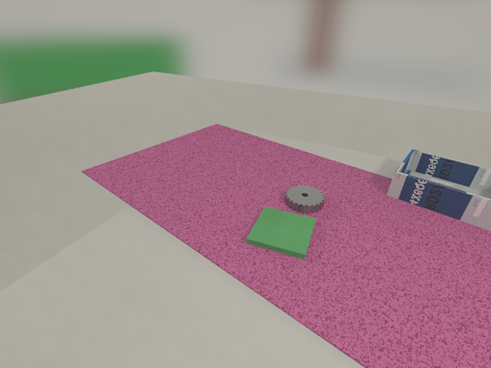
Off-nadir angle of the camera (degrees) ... 59
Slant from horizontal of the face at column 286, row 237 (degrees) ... 0
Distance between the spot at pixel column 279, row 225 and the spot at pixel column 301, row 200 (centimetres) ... 4.3
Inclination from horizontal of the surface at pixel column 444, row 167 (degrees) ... 90
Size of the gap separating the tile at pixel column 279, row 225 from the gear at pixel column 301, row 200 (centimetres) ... 1.0
